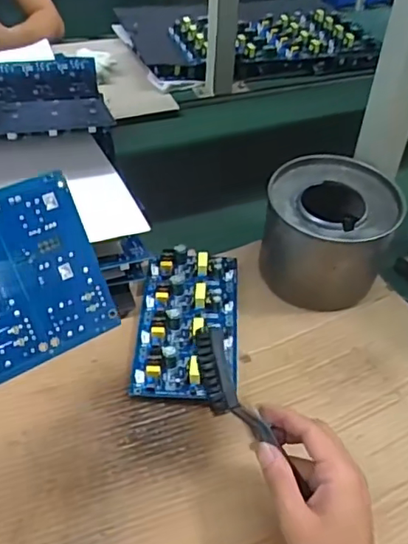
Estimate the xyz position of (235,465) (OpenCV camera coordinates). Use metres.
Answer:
(0.028, 0.171, 0.466)

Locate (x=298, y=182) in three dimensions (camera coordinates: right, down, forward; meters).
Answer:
(0.104, -0.097, 0.620)

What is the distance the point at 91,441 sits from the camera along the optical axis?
0.487 m

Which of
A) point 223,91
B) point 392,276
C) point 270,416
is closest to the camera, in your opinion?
point 270,416

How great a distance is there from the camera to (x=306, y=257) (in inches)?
22.38

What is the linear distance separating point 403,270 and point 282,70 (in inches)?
23.15

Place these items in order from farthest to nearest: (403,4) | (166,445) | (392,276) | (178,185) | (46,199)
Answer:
(178,185)
(392,276)
(403,4)
(166,445)
(46,199)

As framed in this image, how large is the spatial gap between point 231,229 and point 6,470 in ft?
1.399

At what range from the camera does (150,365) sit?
52.6cm

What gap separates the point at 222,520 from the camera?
0.435 metres

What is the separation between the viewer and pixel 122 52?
3.670 ft

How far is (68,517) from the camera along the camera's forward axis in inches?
17.04

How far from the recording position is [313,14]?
1256 mm

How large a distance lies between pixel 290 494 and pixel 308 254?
264 mm

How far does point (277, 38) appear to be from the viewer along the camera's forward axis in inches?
45.02

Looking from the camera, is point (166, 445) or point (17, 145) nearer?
point (166, 445)

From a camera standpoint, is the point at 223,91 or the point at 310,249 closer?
the point at 310,249

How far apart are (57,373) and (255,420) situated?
0.727 feet

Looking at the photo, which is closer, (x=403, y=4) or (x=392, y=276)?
(x=403, y=4)

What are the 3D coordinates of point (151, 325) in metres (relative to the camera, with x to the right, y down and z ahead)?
(-0.055, 0.057, 0.564)

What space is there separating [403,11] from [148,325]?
38.9cm

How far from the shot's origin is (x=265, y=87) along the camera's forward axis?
1052 millimetres

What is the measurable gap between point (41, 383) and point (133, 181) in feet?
1.421
